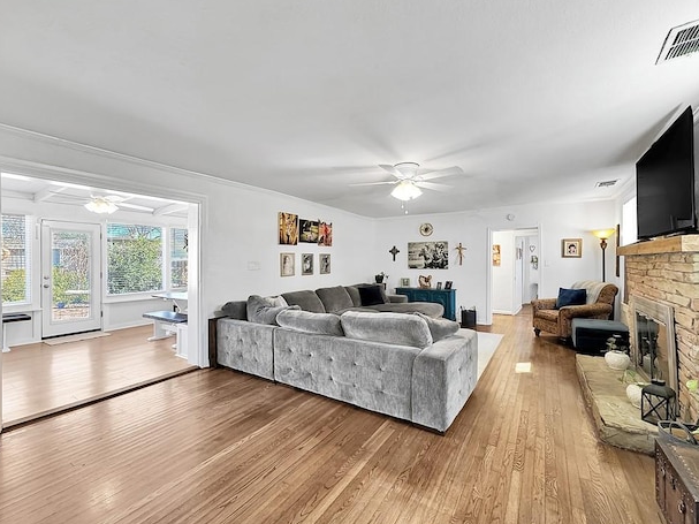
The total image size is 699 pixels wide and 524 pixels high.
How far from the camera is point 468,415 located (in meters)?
2.94

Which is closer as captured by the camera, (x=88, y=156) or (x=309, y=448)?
(x=309, y=448)

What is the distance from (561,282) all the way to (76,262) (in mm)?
9307

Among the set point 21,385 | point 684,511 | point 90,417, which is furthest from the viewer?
point 21,385

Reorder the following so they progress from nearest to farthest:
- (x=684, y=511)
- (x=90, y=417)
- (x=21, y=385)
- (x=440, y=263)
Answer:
(x=684, y=511) → (x=90, y=417) → (x=21, y=385) → (x=440, y=263)

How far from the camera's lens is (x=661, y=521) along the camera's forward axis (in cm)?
170

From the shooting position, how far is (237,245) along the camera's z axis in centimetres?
470

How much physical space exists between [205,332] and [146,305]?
3883mm

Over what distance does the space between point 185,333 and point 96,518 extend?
3.02 m

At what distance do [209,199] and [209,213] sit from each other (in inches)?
7.2

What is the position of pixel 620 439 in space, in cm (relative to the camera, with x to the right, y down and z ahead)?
(198, 130, 237)

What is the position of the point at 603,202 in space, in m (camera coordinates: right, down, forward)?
(4.65, -1.09, 5.88)

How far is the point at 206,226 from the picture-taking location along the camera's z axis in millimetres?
4267

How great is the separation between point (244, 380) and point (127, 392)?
117cm

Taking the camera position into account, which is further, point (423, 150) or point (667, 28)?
point (423, 150)

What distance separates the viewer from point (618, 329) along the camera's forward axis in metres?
4.30

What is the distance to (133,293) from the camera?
6.93m

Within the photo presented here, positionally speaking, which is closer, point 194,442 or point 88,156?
point 194,442

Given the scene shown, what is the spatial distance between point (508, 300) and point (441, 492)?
7199 mm

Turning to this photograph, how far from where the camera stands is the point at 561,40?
1.58 metres

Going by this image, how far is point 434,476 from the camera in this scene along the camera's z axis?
2.11 metres

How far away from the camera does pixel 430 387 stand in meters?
2.59

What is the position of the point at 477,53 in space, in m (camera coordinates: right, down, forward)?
(0.66, -1.08, 1.68)
